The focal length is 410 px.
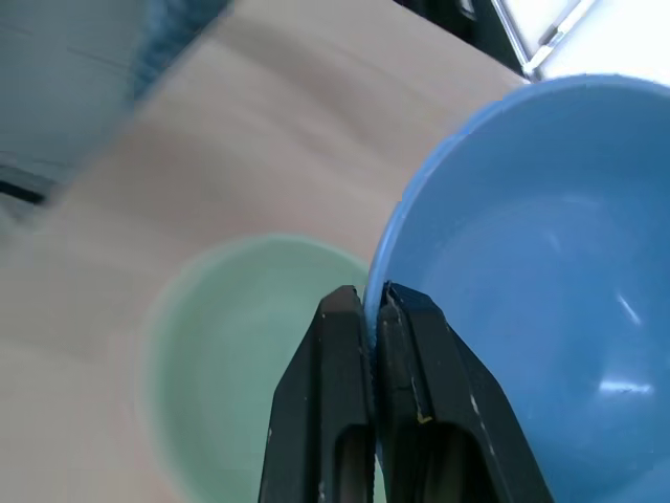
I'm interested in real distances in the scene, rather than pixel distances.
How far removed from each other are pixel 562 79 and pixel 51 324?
242mm

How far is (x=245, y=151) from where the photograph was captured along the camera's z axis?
32.8 centimetres

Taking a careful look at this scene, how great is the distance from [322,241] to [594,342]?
7.56 inches

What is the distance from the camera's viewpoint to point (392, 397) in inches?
2.51

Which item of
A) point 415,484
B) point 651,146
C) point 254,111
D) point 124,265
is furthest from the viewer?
point 254,111

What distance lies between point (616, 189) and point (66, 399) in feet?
0.80

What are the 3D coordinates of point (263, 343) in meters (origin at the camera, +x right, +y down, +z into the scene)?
(-0.038, 0.053, 0.237)

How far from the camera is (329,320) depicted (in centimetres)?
7.6

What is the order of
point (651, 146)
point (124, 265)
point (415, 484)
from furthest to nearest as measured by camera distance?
point (124, 265) → point (651, 146) → point (415, 484)

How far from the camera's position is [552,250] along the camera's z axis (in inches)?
5.17

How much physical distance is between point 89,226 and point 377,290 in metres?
0.23

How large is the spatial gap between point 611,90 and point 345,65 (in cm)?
39.3

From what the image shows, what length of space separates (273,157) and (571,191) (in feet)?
0.81

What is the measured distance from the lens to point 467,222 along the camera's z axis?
0.12m

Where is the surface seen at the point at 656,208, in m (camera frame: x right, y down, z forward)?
(0.105, -0.014, 0.131)

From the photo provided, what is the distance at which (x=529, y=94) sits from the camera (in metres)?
0.09

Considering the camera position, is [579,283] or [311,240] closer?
[579,283]

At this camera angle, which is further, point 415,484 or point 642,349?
point 642,349

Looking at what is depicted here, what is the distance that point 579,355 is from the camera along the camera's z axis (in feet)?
0.45

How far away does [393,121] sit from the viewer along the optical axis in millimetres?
429

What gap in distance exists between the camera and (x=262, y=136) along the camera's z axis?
344mm

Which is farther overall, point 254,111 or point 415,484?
point 254,111

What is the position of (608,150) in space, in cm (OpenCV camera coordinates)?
(8.1, -2.9, 11.8)
